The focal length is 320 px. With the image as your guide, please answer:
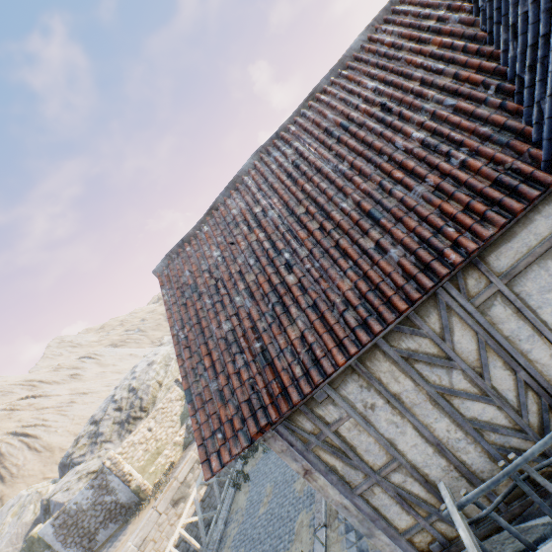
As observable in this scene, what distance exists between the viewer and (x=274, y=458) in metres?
10.0

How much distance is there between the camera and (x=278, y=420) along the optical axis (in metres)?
4.02

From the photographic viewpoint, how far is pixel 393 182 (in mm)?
4085

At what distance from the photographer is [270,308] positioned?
4.69m

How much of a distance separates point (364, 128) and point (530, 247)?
9.18 ft

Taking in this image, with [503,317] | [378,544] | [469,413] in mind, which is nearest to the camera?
[503,317]

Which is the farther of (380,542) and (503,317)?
(380,542)

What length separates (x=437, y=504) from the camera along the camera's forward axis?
4.09 m

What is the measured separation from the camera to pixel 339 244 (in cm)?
425

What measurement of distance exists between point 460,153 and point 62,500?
2815 cm

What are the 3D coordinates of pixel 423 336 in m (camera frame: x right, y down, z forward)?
(1.69, 0.68, 3.60)

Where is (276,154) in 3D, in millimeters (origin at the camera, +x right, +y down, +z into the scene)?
(24, -2285, 5832)

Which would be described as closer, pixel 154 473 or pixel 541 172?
pixel 541 172

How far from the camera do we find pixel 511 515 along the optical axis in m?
3.92

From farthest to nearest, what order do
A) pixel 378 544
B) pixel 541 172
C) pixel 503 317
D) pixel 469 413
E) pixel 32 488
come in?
pixel 32 488
pixel 378 544
pixel 469 413
pixel 503 317
pixel 541 172

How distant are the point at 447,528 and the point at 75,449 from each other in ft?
105

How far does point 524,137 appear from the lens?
10.6ft

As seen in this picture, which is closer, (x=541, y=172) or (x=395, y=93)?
(x=541, y=172)

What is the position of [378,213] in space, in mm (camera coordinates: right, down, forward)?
(1334, -813, 4017)

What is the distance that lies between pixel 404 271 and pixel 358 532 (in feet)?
16.2

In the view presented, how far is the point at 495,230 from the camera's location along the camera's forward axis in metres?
3.13

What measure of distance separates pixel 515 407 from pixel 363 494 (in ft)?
7.17

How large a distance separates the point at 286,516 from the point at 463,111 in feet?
28.5
